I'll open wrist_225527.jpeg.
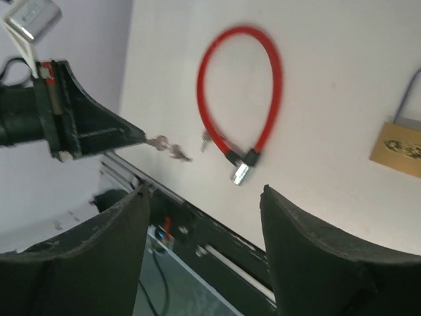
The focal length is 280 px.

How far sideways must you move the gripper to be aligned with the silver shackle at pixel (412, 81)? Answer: Right: 21.8 cm
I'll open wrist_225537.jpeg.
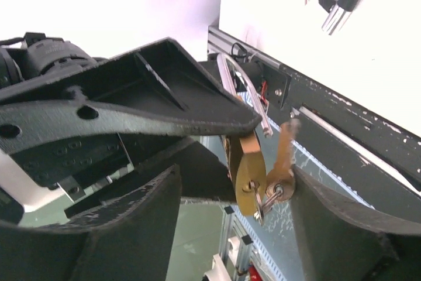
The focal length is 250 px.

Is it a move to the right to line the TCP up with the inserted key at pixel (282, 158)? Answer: Yes
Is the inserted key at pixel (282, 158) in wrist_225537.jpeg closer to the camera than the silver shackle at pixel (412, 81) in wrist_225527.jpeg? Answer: Yes
